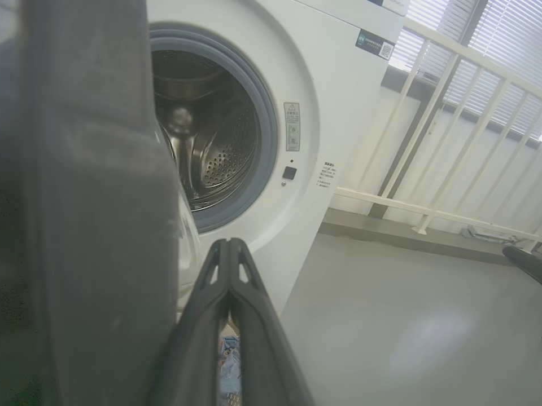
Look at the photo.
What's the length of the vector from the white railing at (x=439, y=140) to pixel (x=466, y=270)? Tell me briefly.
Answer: Close to 0.76 m.
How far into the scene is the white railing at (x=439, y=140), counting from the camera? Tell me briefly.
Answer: Maybe 1.64 m.
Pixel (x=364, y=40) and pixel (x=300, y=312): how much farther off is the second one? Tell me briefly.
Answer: Around 0.44 m deeper.
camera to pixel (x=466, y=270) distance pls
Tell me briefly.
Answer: 1.69 m.
